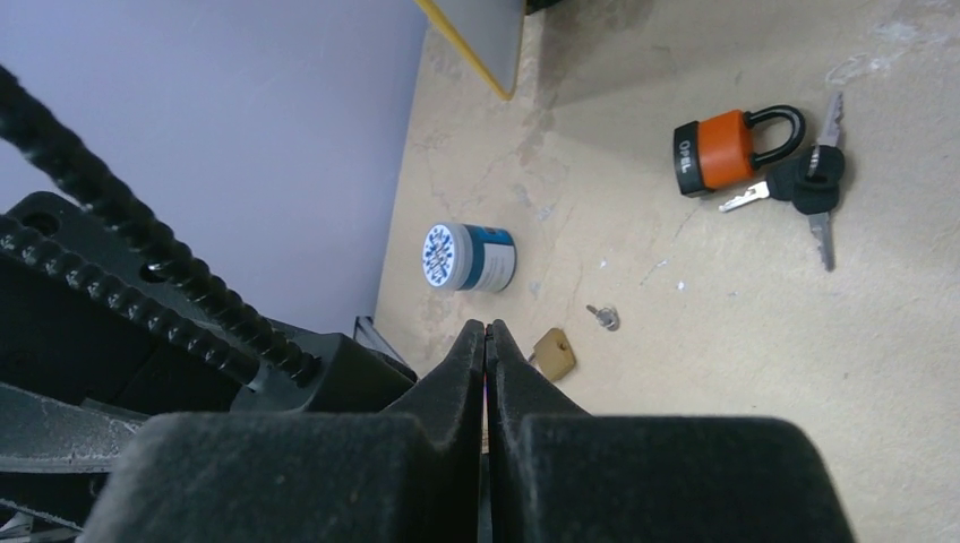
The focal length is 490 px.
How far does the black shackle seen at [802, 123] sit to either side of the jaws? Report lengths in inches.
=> right: 6.8
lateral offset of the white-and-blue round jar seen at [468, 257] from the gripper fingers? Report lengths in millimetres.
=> left: 17
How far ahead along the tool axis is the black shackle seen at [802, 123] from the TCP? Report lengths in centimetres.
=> 15.2
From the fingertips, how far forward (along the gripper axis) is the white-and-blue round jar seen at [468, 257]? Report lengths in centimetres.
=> 21.3
